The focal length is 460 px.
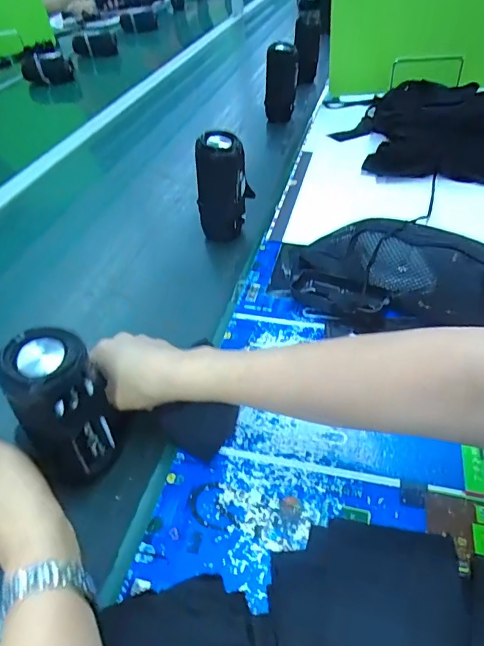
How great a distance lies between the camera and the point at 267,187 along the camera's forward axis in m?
0.859

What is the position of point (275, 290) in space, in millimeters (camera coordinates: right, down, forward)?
(42, -41, 570)

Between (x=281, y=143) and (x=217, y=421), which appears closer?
(x=217, y=421)

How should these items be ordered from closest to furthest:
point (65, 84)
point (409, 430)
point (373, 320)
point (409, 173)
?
point (409, 430) < point (373, 320) < point (409, 173) < point (65, 84)

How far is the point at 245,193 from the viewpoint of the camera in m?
0.658

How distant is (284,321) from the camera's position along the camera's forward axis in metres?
0.529

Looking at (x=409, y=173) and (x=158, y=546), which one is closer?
(x=158, y=546)

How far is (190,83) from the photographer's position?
3.763 ft

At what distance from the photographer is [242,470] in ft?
1.301

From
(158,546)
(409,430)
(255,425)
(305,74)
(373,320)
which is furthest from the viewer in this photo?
(305,74)

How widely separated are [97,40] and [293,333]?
1298mm

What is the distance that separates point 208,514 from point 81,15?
6.574 ft

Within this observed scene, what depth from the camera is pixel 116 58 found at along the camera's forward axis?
56.54 inches

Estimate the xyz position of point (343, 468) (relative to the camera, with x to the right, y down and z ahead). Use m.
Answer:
(0.086, 0.124, 0.389)

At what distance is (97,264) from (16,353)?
361mm

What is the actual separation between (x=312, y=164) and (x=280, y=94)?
0.150m

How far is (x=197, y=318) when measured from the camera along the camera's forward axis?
587 mm

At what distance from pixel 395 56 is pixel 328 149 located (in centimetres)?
25.5

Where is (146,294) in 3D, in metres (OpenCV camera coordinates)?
(-0.125, -0.038, 0.601)

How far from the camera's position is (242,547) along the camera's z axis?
34.9 centimetres

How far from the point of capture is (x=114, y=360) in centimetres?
39.7

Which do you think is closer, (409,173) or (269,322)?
(269,322)

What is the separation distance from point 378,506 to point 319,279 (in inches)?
10.58
